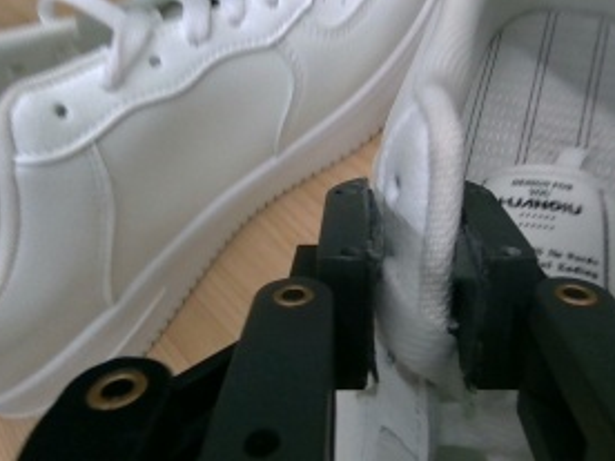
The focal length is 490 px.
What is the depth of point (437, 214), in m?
0.09
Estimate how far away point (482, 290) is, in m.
0.08
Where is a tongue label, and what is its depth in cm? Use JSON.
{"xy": [562, 210], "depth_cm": 13.0}
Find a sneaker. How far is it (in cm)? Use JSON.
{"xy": [145, 112], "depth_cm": 14.9}
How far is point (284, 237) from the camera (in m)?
0.21
